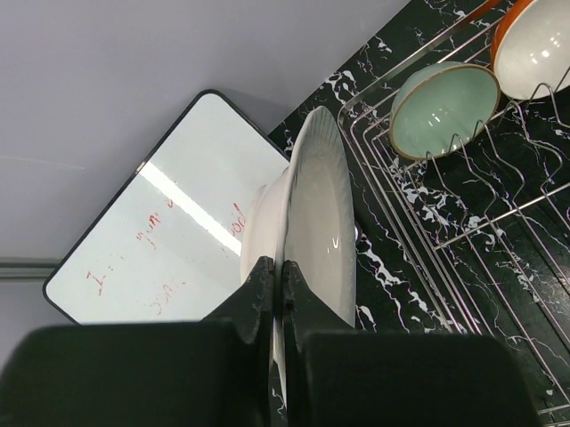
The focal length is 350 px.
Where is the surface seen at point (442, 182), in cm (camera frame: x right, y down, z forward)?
(20.4, -4.5, 45.3)

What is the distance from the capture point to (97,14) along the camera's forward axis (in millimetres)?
328

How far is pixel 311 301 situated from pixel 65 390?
69 mm

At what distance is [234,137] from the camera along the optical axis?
18.50 inches

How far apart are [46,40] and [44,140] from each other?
128 mm

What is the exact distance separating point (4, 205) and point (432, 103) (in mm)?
556

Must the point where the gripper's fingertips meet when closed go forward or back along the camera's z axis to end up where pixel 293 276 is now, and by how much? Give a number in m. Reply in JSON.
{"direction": "back", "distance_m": 0.035}

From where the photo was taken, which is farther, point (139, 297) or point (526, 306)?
point (139, 297)

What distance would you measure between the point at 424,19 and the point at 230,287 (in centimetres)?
48.1

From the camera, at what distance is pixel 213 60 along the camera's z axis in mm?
434

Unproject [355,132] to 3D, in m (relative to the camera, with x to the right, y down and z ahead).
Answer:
(0.105, -0.127, 0.525)

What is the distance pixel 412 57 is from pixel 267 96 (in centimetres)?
21.8

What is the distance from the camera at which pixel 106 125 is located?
435mm

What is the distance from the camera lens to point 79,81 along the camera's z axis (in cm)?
37.2

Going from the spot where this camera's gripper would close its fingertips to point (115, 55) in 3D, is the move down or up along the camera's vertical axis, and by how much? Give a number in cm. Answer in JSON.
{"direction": "up", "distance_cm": 19.2}

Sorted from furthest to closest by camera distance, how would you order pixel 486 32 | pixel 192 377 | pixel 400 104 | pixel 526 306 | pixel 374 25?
pixel 374 25, pixel 486 32, pixel 526 306, pixel 400 104, pixel 192 377

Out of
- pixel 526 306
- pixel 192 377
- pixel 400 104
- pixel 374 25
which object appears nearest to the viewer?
pixel 192 377

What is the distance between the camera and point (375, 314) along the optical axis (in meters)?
0.475

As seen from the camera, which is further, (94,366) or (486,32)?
(486,32)

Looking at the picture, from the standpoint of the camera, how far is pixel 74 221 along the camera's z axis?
550 millimetres

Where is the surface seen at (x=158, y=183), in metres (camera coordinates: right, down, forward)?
(-0.180, -0.047, 0.489)

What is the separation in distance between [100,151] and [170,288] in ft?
0.712

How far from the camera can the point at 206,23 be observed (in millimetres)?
389

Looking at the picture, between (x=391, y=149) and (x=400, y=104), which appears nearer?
(x=400, y=104)

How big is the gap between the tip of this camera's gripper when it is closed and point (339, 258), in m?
0.079

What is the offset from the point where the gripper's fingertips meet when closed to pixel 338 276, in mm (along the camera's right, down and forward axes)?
(35, 18, 70)

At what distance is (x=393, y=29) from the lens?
1.696ft
